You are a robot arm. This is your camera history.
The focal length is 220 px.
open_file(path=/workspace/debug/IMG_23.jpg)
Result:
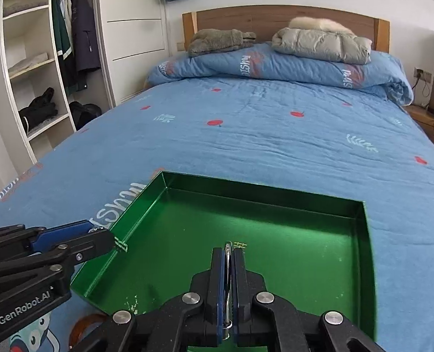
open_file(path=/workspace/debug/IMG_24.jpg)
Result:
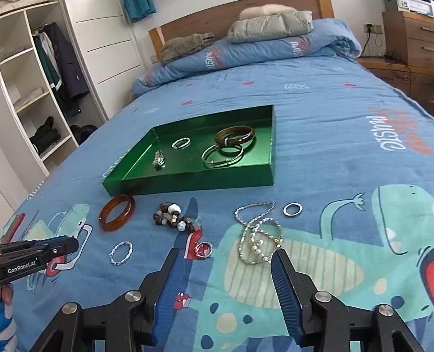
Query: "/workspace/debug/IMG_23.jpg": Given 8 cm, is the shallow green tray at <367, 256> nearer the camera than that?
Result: no
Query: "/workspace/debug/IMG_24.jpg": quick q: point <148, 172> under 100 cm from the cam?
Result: yes
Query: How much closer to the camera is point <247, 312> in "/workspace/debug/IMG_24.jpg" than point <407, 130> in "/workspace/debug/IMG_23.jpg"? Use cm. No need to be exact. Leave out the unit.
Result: 39
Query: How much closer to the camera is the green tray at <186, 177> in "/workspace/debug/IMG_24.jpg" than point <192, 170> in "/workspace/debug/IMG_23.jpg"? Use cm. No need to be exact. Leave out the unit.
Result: 8
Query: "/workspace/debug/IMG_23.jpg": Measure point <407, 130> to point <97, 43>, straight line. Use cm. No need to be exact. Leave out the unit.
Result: 172
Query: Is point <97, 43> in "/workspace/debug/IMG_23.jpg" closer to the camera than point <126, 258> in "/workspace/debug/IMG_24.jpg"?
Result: no
